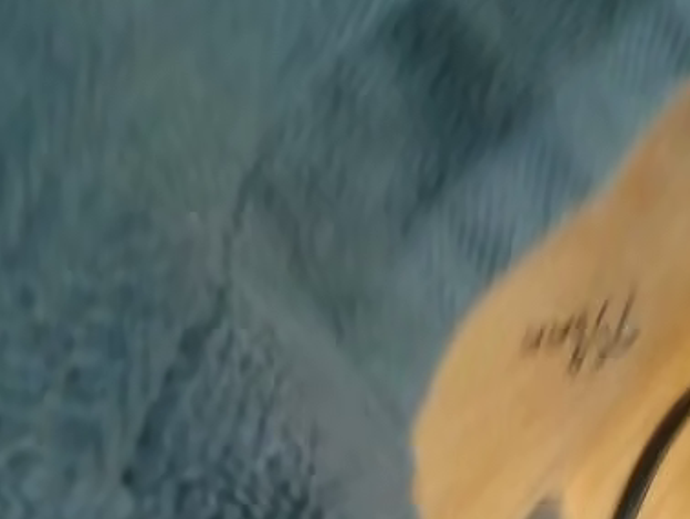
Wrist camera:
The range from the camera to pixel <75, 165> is 11 cm.
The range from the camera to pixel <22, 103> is 11 cm.
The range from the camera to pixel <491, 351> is 29 cm.
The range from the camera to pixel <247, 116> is 13 cm.
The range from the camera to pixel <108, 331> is 11 cm.
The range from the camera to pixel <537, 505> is 32 cm.
